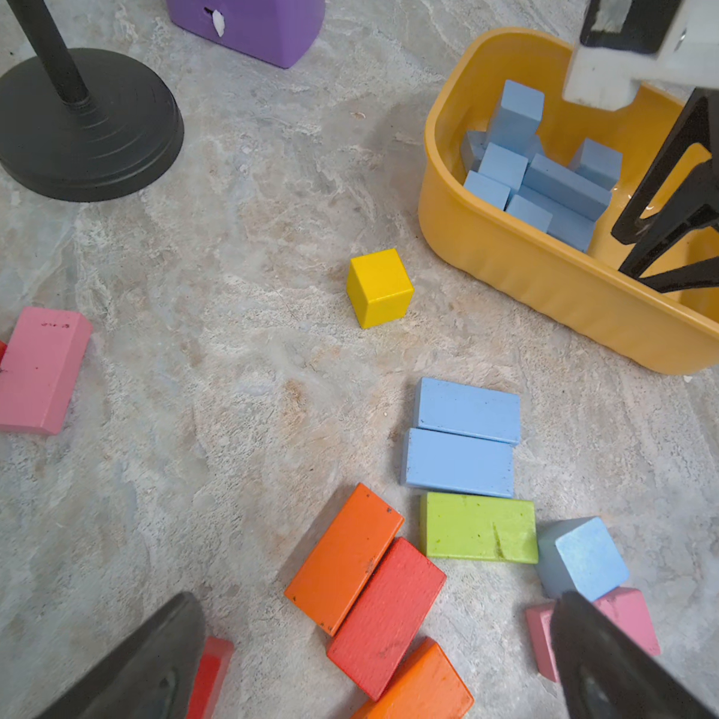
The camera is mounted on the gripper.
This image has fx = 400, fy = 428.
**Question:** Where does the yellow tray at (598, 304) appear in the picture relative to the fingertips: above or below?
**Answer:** Above.

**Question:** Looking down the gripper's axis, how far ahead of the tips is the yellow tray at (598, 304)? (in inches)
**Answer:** 6.2 in.

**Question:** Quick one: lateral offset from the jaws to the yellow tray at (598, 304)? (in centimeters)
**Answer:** 12.3 cm to the right.

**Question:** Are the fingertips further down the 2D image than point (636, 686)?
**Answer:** No.

